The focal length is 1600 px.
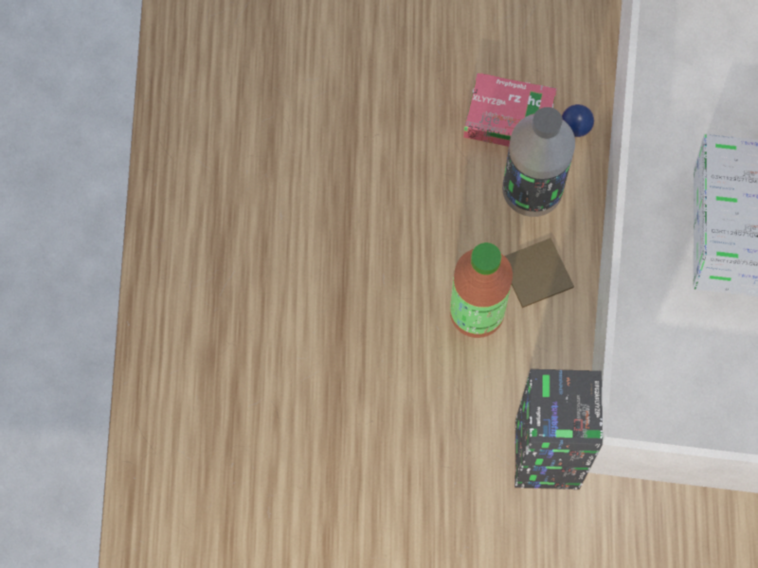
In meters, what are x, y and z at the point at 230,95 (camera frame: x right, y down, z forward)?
(-0.171, -0.218, 1.843)

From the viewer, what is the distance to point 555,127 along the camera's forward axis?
163.2 centimetres

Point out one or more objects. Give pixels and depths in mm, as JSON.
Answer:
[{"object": "ball", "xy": [579, 119], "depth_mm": 1790}, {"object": "box", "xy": [558, 429], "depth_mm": 1506}]

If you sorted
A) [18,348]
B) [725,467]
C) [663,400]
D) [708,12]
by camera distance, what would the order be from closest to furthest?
[725,467] → [663,400] → [708,12] → [18,348]

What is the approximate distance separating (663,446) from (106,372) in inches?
50.11

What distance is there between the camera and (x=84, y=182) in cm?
273.6

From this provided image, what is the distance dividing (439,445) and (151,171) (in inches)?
17.85

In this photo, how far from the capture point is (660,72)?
1.848m

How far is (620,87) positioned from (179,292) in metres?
0.540

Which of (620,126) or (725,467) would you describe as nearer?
(725,467)

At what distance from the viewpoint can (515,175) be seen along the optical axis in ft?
5.616

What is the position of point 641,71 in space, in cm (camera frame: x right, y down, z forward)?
(30.4, -24.6, 184.8)

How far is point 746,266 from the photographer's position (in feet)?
5.457

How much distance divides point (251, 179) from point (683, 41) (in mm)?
529

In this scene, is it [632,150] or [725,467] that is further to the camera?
[632,150]

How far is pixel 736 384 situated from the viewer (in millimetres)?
1718

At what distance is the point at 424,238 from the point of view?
1781mm

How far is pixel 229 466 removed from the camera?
1.692 meters
